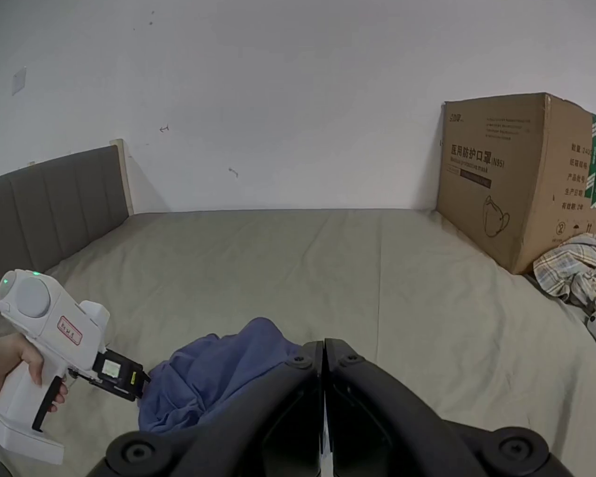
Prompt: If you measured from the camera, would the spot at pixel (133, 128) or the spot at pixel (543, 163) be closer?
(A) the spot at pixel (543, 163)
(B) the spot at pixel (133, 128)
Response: (A)

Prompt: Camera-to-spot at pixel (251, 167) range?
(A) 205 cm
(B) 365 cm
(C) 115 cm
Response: (C)

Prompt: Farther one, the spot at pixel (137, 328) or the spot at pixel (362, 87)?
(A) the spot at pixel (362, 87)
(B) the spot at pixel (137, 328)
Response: (A)

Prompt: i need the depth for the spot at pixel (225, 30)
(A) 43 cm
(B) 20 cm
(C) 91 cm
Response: (C)

